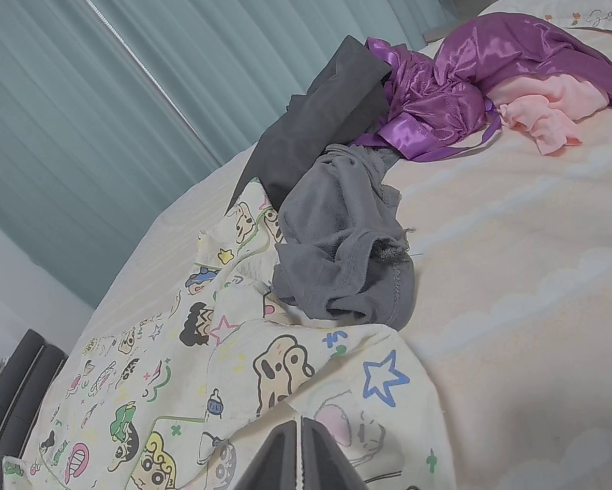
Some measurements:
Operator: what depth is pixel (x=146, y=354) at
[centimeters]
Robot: 25 cm.
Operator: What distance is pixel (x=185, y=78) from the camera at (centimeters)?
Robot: 116 cm.
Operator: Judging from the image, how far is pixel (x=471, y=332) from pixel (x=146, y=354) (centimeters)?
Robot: 30 cm.
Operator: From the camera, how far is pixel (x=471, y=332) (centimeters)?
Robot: 12 cm.
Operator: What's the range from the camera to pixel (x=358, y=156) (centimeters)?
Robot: 25 cm.
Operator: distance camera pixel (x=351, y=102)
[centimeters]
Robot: 27 cm.
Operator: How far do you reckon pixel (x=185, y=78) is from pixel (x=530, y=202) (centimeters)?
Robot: 148 cm.
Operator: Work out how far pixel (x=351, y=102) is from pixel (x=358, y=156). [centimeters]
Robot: 7 cm.
